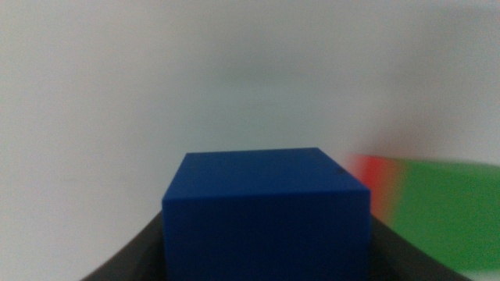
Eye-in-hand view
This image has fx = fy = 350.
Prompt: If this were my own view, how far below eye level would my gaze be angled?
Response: Roughly 77°

